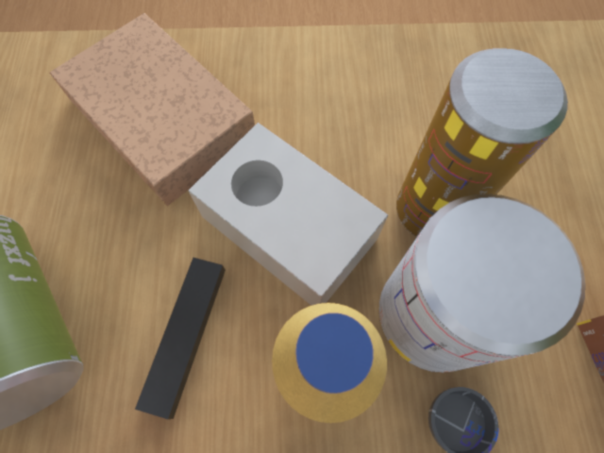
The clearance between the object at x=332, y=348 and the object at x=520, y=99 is 8.6 centimeters.
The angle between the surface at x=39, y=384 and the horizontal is 90 deg.
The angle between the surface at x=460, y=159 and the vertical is 0 deg.
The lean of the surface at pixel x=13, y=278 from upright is 31 deg.
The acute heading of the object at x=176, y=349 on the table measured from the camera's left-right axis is 75 deg.
